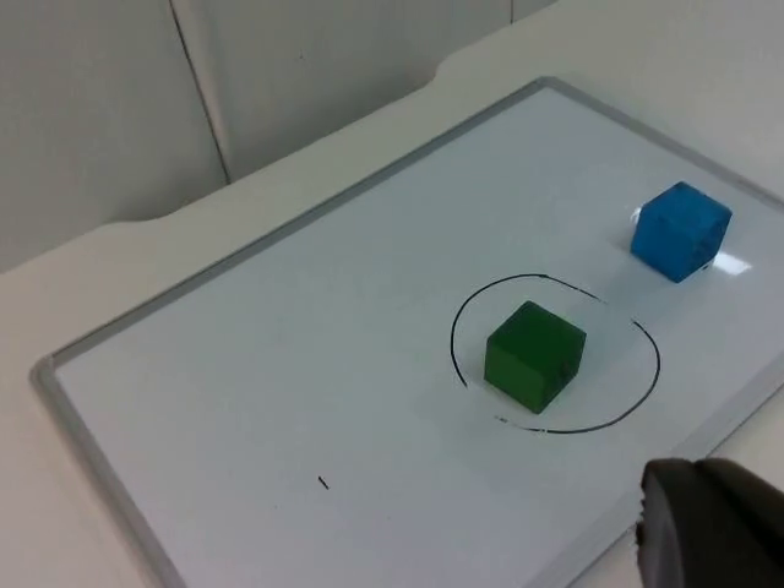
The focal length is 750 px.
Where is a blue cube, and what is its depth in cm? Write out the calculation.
Position in the image: (682, 230)
Edges: (653, 270), (702, 191)
Apparent size = √((702 − 653)² + (270 − 191)²) = 93 px
True size ≈ 7.2 cm
Distance = focal length × true size ÷ apparent size = 750 × 7.2 ÷ 93 = 58.1 cm
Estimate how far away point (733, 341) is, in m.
0.563
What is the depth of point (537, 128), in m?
0.754
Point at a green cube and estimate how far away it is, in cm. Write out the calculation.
Position in the image: (534, 357)
Edges: (507, 392), (558, 317)
Apparent size = √((558 − 507)² + (392 − 317)²) = 91 px
True size ≈ 6.5 cm
Distance = focal length × true size ÷ apparent size = 750 × 6.5 ÷ 91 = 53.6 cm
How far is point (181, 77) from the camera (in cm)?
68.0
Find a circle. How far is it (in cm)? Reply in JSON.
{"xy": [644, 391], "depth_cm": 53.9}
